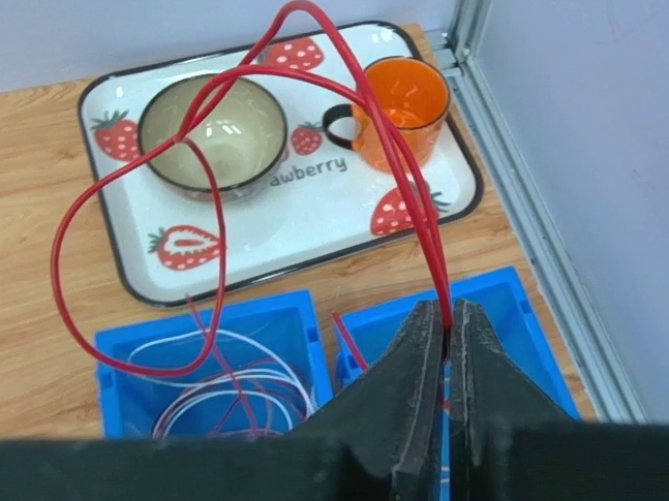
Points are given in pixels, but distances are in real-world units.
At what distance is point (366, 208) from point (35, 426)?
0.338 m

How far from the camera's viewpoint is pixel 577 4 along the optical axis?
56.8cm

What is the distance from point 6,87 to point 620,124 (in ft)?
1.951

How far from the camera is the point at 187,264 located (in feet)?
2.092

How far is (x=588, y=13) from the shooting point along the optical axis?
55.4 cm

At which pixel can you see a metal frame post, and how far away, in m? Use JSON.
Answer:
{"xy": [536, 211], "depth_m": 0.721}

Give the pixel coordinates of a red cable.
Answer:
(179,148)

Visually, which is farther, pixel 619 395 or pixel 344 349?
pixel 619 395

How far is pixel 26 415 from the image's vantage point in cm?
58.3

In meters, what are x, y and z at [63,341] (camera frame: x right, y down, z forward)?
(-0.225, 0.077, 0.610)

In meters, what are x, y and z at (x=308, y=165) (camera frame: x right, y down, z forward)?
(-0.023, -0.086, 0.689)

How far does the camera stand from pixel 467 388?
92 mm

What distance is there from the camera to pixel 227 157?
2.185 ft

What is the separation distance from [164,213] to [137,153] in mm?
72

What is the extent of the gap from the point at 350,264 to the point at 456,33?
13.35 inches

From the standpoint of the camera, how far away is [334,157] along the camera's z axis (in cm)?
69.3

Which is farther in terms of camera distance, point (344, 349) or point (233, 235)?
point (233, 235)

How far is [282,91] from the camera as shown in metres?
0.724

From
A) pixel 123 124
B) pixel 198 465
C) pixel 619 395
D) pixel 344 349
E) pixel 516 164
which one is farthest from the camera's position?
pixel 516 164
